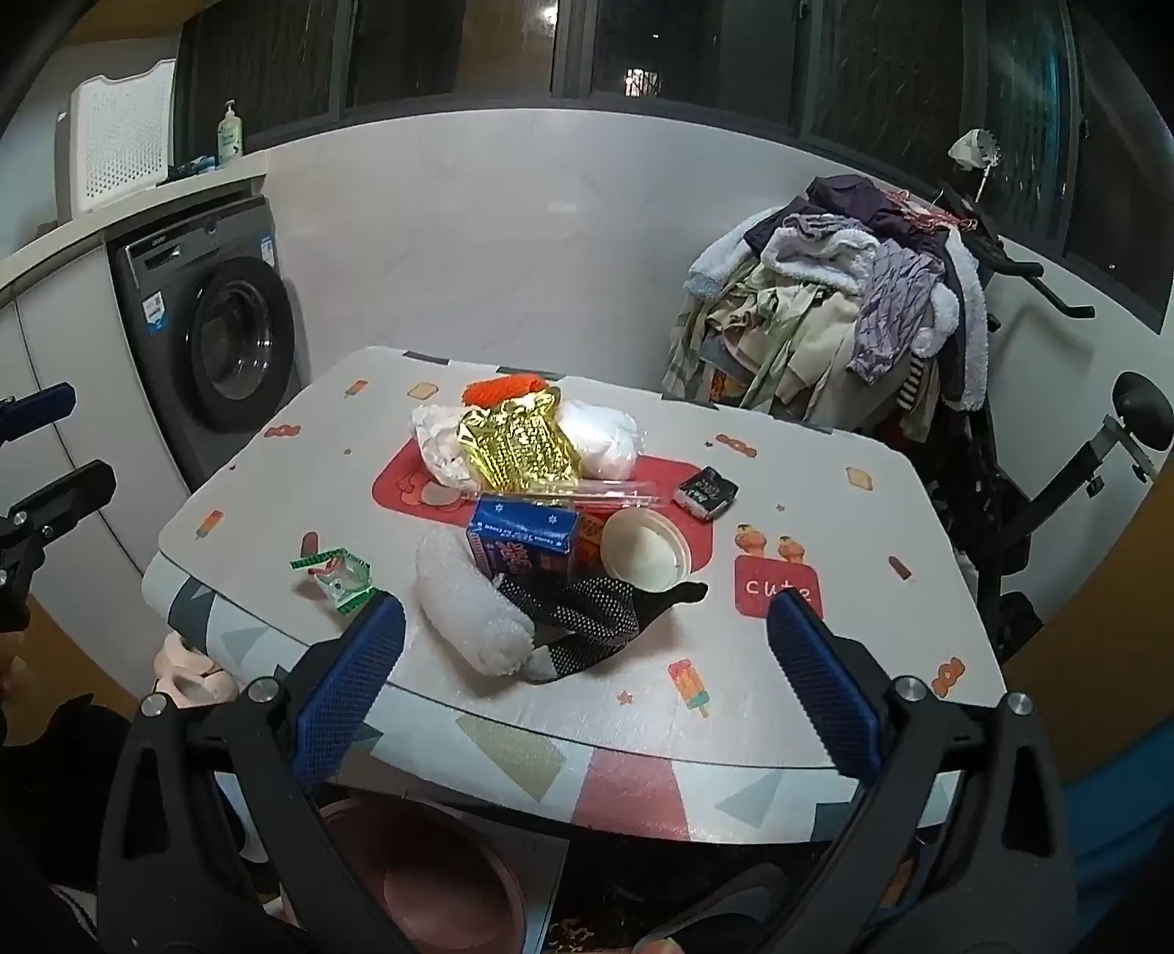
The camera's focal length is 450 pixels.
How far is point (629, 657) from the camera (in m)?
0.343
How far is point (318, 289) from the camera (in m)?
1.148
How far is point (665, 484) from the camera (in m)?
0.517
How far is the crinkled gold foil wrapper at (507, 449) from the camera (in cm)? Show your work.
Physical size ≈ 10.4 cm
Edges: (468, 460), (564, 434)
Size in pixels = √((564 - 468)² + (460 - 434)²) = 99 px
Depth = focal length · physical size / size in pixels = 450 · 10.4 / 99 = 47.3 cm
